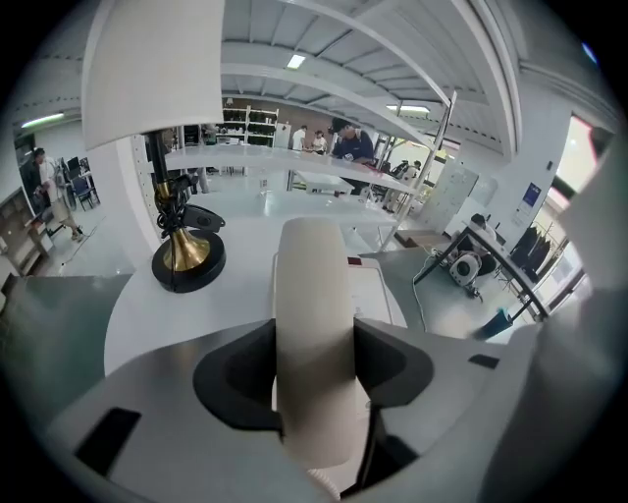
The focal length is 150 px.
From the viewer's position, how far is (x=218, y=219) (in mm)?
200

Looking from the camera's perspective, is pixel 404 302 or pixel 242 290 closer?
pixel 242 290

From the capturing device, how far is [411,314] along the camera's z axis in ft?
3.482

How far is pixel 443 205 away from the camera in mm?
3093

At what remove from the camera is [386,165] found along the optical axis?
147.87 inches

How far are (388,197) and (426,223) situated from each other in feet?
4.418

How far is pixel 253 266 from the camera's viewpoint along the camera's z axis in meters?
0.254

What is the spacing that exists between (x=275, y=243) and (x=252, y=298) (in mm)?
133

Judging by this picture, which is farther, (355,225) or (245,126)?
(245,126)

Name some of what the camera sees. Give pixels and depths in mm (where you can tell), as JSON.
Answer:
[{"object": "telephone handset", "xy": [314, 295]}, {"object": "table lamp", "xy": [186, 256], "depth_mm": 188}]

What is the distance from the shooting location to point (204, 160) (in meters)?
0.558

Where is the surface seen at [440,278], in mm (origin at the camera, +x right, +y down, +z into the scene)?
(1606, 378, 1508)

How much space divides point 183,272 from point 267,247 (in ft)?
0.529

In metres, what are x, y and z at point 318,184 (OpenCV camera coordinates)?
(0.060, -0.678, 1.481)

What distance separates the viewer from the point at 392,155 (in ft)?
15.296

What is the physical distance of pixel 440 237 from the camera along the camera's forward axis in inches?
116.34

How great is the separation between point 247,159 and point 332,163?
0.543 metres

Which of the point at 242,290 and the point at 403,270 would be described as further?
the point at 403,270
